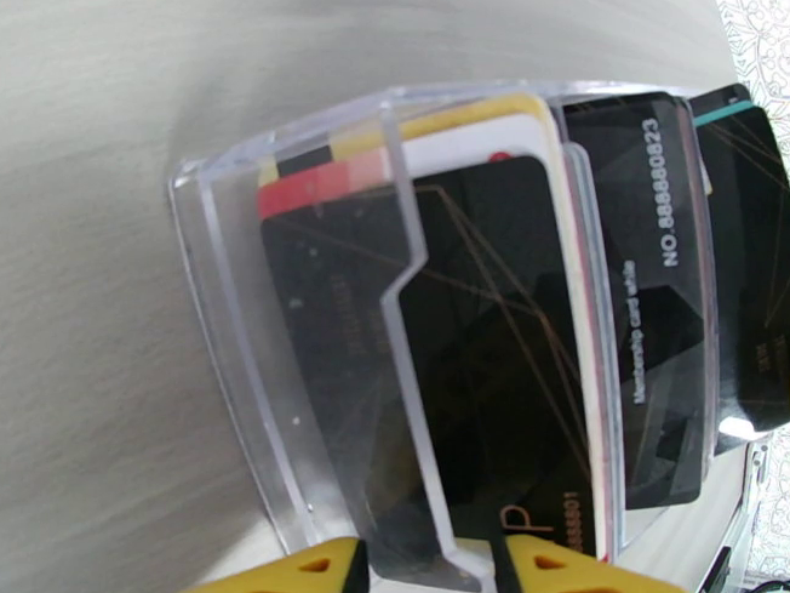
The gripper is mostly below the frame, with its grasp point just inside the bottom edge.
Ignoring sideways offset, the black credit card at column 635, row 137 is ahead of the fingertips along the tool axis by 2.3 cm.
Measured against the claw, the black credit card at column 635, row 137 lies right.
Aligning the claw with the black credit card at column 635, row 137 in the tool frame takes 3.5 cm right and 7.7 cm up.
